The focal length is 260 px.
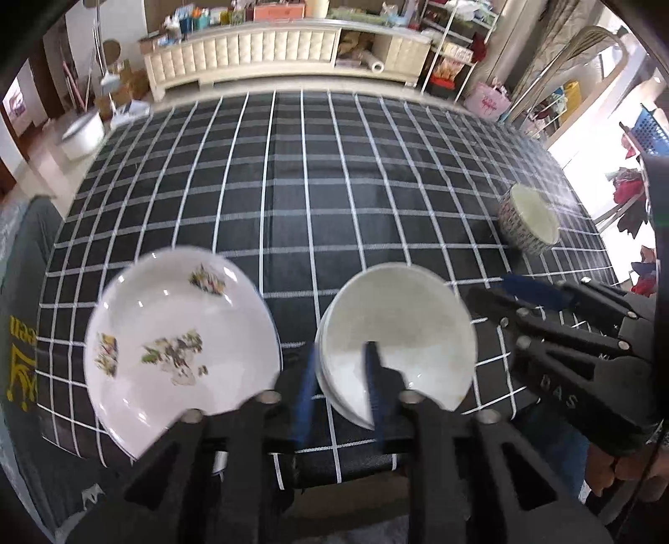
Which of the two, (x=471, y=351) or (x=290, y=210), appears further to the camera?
(x=290, y=210)

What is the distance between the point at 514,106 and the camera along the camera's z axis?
124.8 centimetres

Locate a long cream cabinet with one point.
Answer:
(267, 50)

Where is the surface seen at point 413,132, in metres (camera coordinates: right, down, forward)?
(0.130, -0.255, 0.374)

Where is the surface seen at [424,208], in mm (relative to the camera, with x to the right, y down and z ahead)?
(108, -92, 302)

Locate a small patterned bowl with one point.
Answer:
[531, 223]

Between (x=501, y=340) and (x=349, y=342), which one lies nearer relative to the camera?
(x=349, y=342)

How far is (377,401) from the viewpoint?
7.8cm

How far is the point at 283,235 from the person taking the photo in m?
0.257

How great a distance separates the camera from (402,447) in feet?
0.207

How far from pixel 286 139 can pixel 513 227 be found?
13.03 inches

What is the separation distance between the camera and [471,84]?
1231 mm

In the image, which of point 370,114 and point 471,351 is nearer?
point 471,351

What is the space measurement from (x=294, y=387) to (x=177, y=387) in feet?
0.482

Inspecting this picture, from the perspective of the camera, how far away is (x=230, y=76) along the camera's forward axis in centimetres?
105.9

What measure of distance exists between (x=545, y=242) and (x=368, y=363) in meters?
0.304

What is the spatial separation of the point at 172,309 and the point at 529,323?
0.832 ft

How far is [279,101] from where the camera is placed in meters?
0.362

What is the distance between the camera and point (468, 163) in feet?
1.202
